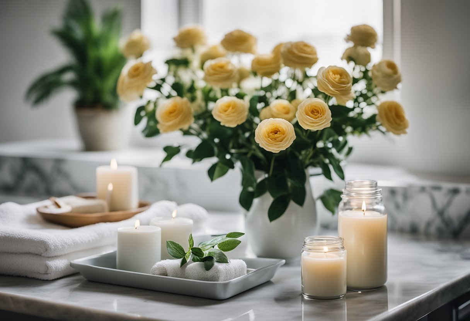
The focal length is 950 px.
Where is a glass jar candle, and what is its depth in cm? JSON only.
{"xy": [363, 234], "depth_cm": 133.7}
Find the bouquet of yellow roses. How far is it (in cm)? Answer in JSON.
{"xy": [265, 109], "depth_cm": 143.3}
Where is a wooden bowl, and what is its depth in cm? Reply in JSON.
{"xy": [91, 217], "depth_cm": 154.2}
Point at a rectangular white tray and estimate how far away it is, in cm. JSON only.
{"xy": [177, 284], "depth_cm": 129.7}
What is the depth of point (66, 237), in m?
1.403
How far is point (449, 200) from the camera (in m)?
1.661
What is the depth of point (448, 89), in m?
1.782
